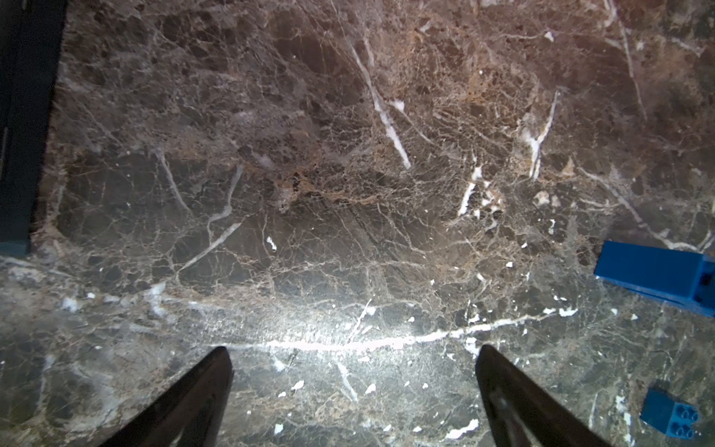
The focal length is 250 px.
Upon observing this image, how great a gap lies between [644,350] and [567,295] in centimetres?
12.1

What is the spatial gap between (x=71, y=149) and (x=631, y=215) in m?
0.430

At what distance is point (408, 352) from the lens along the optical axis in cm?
19.3

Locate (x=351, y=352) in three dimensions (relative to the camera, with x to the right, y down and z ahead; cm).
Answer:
(0.0, 9.3, 18.3)

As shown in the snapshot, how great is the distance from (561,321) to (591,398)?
87 millimetres

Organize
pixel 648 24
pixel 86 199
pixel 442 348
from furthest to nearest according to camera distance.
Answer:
pixel 648 24, pixel 442 348, pixel 86 199

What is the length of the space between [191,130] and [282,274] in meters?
0.099

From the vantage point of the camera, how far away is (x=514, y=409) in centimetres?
7.6

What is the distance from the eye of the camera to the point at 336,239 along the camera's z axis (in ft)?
0.573

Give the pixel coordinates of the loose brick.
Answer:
[669, 417]

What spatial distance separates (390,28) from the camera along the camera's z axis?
17.3cm

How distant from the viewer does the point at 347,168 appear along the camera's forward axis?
0.173 metres

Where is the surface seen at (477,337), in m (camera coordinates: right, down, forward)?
(0.103, 0.093, 0.207)

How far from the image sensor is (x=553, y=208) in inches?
8.46

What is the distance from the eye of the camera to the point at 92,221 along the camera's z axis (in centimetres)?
14.3

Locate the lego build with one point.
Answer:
[657, 274]

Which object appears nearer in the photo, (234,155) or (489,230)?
(234,155)

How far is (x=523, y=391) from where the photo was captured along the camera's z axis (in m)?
0.072

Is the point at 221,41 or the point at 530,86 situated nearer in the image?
the point at 221,41
